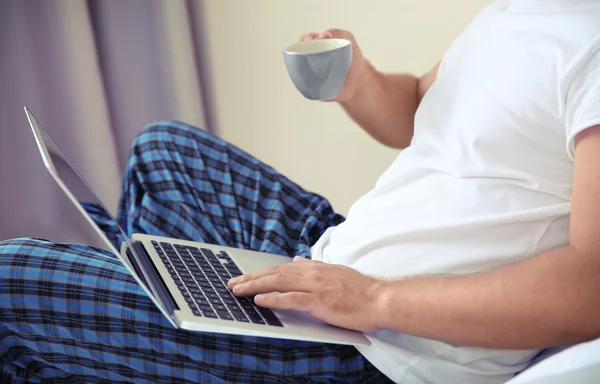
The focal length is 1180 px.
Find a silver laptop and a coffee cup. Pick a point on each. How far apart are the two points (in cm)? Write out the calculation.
Silver laptop: pixel (190, 269), depth ≈ 149.9 cm
Coffee cup: pixel (319, 66), depth ≈ 155.5 cm
Difference in the image plane ≈ 31.2 cm
Depth difference = 155.5 - 149.9 = 5.6 cm
Distance = √(difference in the image plane² + depth difference²) = √(31.2² + 5.6²) = 31.7 cm
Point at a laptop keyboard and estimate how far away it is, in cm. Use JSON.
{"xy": [210, 284], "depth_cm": 145.7}
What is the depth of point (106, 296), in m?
1.420
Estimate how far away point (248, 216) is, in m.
1.786
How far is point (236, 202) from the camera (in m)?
1.793
